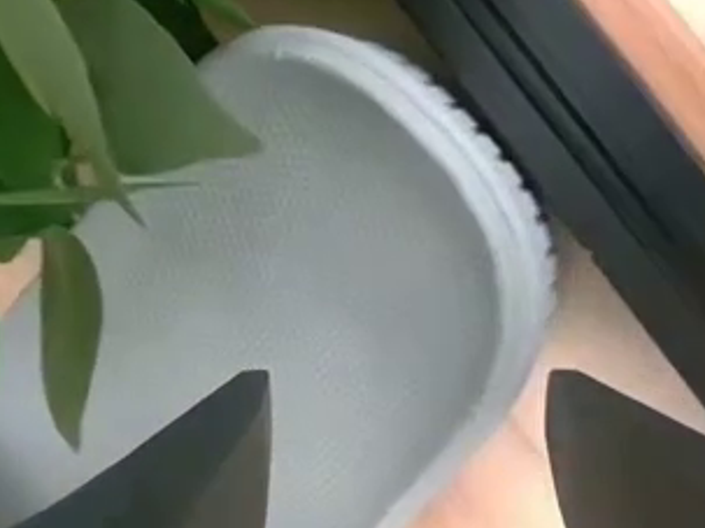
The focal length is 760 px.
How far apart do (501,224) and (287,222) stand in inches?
1.64

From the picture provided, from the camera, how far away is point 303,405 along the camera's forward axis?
14.0cm

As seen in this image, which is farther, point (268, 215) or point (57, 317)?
point (268, 215)

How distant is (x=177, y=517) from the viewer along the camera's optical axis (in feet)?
0.208

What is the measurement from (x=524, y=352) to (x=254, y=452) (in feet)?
0.156

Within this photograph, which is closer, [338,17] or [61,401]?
[61,401]

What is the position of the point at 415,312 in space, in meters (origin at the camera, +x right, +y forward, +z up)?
(0.010, 0.126, -0.008)

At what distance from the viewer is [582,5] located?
12.1 centimetres

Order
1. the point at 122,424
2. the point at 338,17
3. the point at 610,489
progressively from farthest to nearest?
the point at 122,424
the point at 338,17
the point at 610,489

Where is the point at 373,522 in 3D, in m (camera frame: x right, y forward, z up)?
(0.004, 0.130, -0.045)

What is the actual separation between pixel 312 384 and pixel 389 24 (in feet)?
0.217

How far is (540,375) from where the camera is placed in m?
0.137

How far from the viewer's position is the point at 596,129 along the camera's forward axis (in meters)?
0.111

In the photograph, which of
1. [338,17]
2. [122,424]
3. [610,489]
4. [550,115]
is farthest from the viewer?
[122,424]

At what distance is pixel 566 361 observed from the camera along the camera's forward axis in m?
0.134

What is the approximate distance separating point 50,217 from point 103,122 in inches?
0.63

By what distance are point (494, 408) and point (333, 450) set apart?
3.2 centimetres

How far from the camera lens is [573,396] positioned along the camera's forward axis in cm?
9.7

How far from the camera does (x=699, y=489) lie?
70 millimetres

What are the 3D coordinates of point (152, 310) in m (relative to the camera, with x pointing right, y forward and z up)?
(-0.041, 0.156, -0.010)

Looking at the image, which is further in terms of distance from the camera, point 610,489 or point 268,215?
point 268,215

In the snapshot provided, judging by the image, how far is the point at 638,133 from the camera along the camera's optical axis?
0.356 ft
